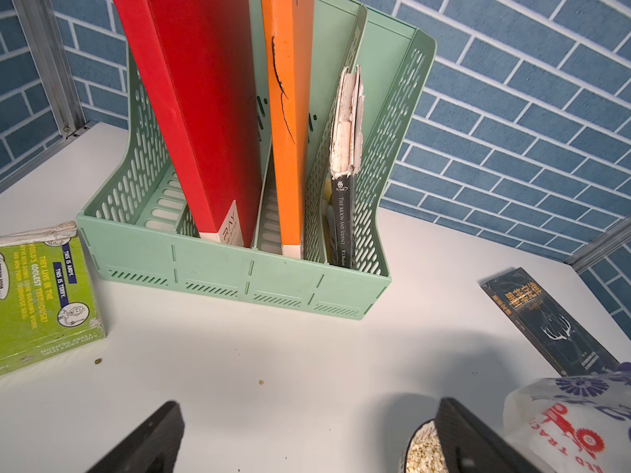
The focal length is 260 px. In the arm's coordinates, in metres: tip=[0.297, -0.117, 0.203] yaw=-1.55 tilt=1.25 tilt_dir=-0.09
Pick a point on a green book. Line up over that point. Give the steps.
Green book: pixel (17, 299)
Where the gripper would land: below the picture
Error right in the picture ≈ -0.221 m
Error up in the picture ≈ 0.111 m
Picture right, in the arm's axes = (cos(yaw), sin(yaw)) = (cos(-1.55), sin(-1.55)) = (0.021, -1.000)
Picture up, in the arm's axes = (-sin(yaw), cos(yaw)) = (1.000, 0.021)
Move = error right × picture right + error up × picture up = -0.221 × (0.021, -1.000) + 0.111 × (1.000, 0.021) = (0.106, 0.223) m
New position = tip + move = (0.297, -0.117) + (0.106, 0.223) = (0.403, 0.106) m
Distance to move = √(0.106² + 0.223²) = 0.247 m
Lined up already (within 0.02 m)? 0.247 ≥ 0.02, so no
